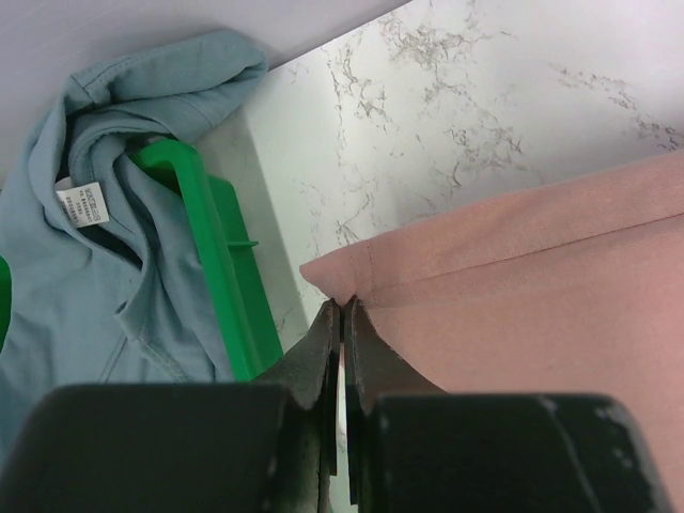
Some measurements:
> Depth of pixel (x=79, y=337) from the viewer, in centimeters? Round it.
32 centimeters.
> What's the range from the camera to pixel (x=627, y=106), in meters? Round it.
0.21 meters, roughly.
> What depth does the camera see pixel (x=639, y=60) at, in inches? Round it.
Around 8 inches.
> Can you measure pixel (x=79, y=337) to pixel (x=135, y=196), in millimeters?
About 162 millimeters apart.
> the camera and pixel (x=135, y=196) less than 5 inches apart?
No
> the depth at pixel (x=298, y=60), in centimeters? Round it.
I'd say 26 centimeters.
